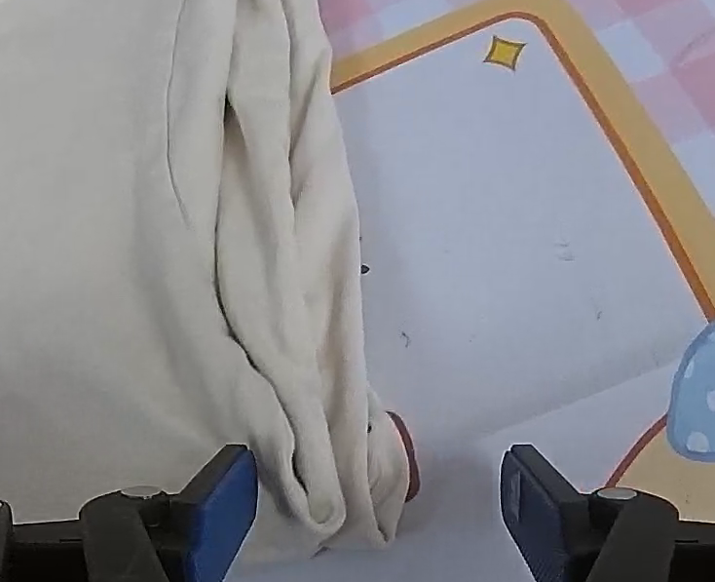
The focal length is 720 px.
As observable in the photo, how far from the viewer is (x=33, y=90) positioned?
11.53 inches

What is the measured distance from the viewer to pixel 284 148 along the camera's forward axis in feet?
0.705

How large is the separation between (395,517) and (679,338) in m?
0.084

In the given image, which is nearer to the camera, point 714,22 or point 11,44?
point 714,22

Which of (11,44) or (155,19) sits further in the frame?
(11,44)

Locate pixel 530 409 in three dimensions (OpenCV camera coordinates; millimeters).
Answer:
(43, 30, 176)

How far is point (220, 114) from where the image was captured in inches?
8.94

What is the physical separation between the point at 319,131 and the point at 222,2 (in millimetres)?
72

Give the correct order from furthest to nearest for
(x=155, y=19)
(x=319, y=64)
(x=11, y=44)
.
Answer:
(x=11, y=44) → (x=155, y=19) → (x=319, y=64)

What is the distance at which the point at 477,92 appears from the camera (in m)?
0.225

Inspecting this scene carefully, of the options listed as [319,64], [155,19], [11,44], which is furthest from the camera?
[11,44]

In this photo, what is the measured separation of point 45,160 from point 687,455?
243 millimetres

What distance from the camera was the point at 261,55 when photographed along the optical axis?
23.9cm

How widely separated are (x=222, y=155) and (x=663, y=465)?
0.505ft

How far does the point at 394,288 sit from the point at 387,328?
0.040ft

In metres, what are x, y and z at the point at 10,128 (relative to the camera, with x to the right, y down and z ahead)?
(-0.151, -0.070, 0.284)

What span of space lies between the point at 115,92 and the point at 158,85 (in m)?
0.027

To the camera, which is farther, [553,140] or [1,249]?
[1,249]

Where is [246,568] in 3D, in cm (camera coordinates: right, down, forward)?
(-3.0, 7.5, 18.4)

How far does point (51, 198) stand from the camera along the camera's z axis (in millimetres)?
249

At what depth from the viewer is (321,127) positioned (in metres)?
0.223

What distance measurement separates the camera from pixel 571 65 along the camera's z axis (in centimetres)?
21.6

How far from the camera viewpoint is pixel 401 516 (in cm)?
17.6
